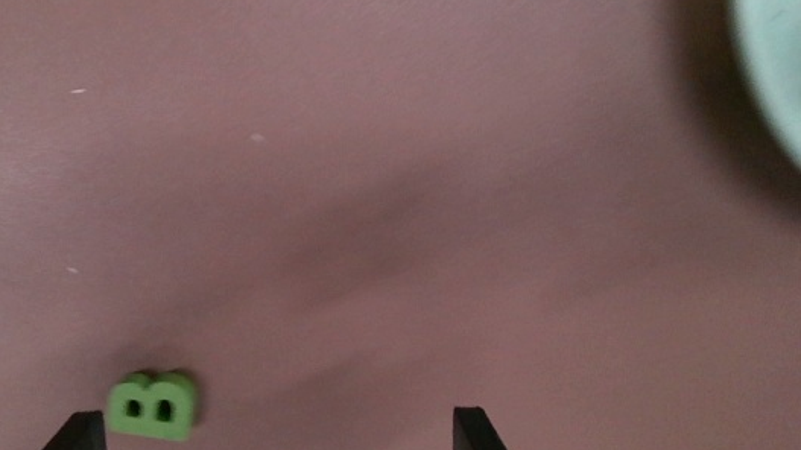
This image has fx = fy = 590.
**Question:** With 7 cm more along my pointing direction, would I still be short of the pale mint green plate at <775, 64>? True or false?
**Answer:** false

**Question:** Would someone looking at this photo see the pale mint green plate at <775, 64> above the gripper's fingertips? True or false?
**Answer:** true

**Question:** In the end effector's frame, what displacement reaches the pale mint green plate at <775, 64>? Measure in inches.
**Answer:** right by 6.0 in / up by 4.0 in / forward by 1.1 in

